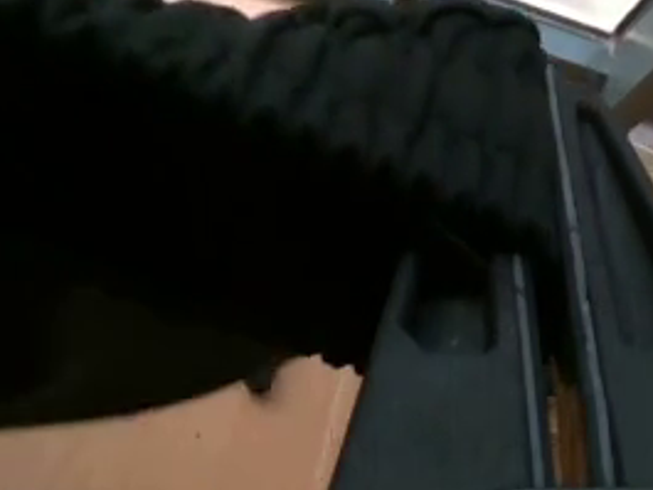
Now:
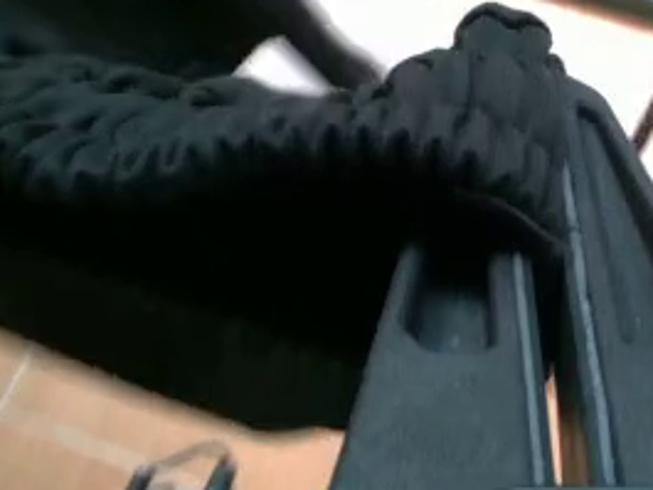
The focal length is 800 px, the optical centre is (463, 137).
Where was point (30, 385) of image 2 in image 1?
out of view
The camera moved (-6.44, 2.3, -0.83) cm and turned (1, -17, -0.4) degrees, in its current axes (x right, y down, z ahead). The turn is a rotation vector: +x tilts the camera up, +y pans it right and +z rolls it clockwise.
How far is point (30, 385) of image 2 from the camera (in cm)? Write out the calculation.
Same point in image 1: out of view, so can't triangulate
Depth by eye ≈ 110.5 cm
